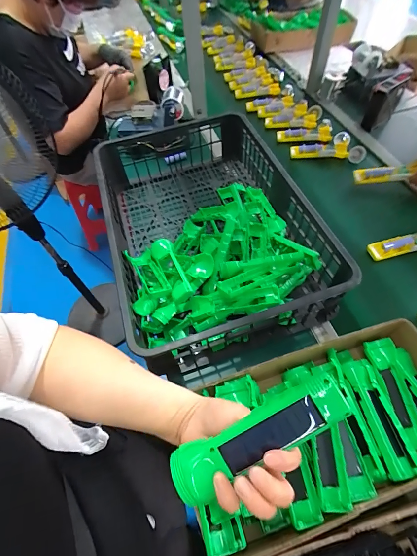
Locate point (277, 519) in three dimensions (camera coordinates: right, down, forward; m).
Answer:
(0.095, 0.332, 0.397)

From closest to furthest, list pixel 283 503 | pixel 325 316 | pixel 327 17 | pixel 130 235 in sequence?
pixel 283 503
pixel 325 316
pixel 130 235
pixel 327 17

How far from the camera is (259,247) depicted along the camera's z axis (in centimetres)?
63.0

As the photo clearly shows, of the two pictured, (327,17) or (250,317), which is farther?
(327,17)

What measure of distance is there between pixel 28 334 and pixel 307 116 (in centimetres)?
95.8

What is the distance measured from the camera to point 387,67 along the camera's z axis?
3.043ft

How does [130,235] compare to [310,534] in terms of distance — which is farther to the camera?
[130,235]

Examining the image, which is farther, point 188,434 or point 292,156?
point 292,156

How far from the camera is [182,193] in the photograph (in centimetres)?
80.0

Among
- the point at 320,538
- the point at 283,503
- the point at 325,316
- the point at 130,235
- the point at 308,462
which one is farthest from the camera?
the point at 130,235

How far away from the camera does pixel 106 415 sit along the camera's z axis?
297 mm

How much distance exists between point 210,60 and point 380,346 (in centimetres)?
124.1

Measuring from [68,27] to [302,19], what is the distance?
85.7cm

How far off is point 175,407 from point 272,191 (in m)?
0.548

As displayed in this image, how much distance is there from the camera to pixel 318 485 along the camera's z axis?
15.30 inches

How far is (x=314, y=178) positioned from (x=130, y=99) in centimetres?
71.7

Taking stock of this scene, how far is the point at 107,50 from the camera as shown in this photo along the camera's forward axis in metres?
1.021

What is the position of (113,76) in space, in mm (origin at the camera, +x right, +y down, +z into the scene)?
(-318, -673, 962)

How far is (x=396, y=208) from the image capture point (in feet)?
2.783

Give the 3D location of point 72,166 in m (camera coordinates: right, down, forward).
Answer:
(-0.564, -0.464, 1.198)

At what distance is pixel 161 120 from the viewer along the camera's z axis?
826mm

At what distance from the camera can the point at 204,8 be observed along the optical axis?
127.5 centimetres

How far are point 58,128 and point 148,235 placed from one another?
0.574 metres
